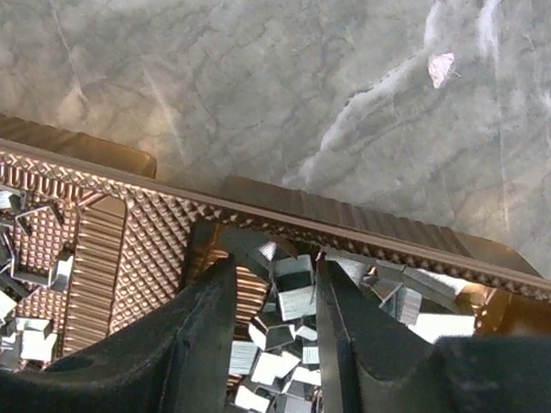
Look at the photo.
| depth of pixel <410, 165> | 15.5 cm |
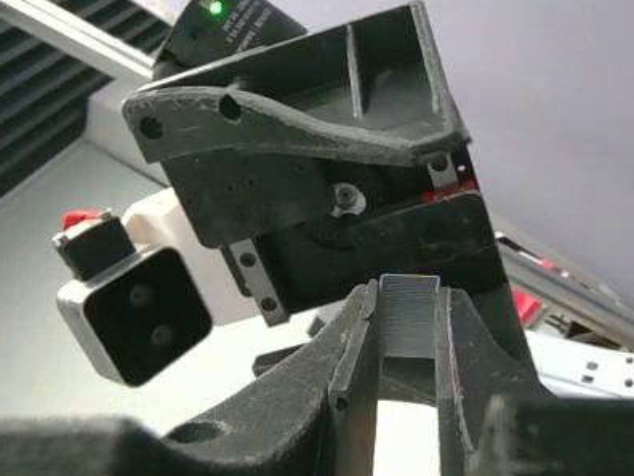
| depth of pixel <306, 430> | 7.3 cm |
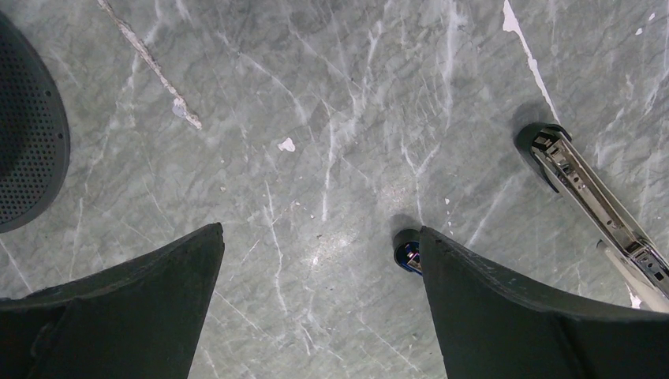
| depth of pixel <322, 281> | 30.7 cm |
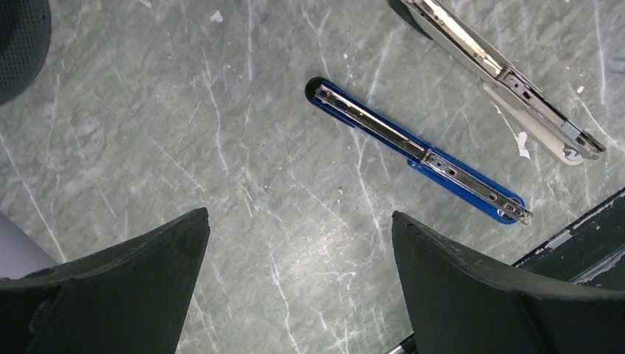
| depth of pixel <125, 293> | 8.3 cm |
